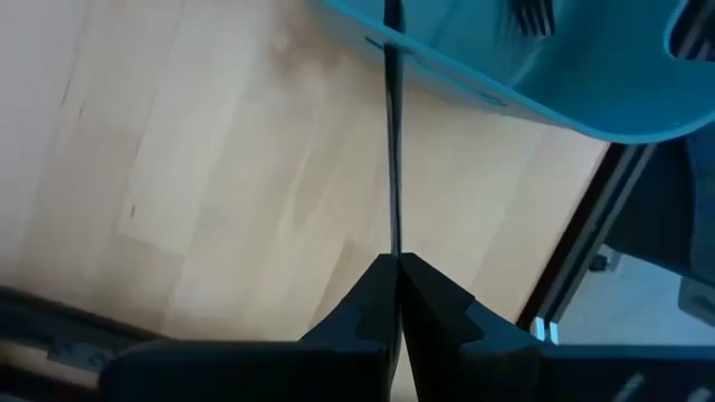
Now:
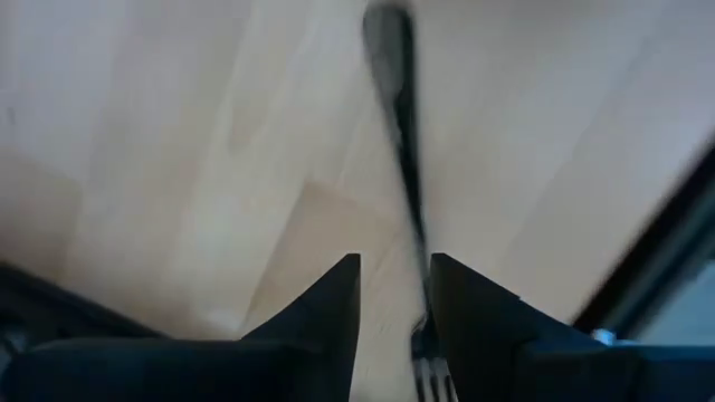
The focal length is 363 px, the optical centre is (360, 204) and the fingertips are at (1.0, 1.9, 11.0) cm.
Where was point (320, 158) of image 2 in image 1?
[354, 227]
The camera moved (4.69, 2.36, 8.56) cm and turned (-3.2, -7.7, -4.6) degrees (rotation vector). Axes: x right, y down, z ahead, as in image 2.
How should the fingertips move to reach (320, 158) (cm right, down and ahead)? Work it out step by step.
Match in image 1: (354, 227)
Lens distortion: small
Without the rotation = (354, 227) rotated by (3.2, 7.7, 4.6) degrees = (402, 208)
Shift in x = 402 - 320 = 82 px
Pixels from centre = 402 - 360 = 42 px
Depth = (focal length × move right - pixels from centre × move ahead) / shift = (363 × 4.69 - 42 × 8.56) / 82 = (1702.47 - 359.52) / 82 = 1342.95 / 82 = 16.4 cm
Right of the camera = (x - centre x) × depth / focal length = (320 - 360) × 16.4 / 363 = -1.8 cm
Down from the camera = (y - centre y) × depth / focal length = (158 - 204) × 16.4 / 363 = -2.1 cm
Offset = (right, down, depth) - fingertips = (-1.8, -2.1, 16.4) - (1.0, 1.9, 11.0) = (-2.8, -4.0, 5.4) cm
Between the fingers? no
